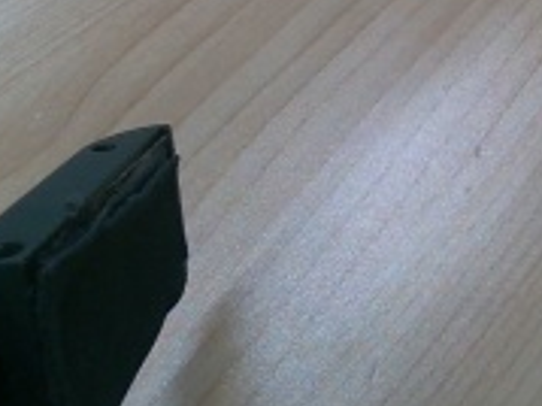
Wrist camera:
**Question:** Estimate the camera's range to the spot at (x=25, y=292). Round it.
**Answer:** about 7 cm

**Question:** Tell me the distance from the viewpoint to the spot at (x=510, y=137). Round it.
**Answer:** about 13 cm

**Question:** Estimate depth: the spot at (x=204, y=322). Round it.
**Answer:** about 13 cm

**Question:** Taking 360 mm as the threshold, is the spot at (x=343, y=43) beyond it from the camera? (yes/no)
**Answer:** no

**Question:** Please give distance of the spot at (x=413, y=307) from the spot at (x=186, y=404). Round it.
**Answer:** about 4 cm

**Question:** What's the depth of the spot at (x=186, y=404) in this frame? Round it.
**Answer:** about 12 cm

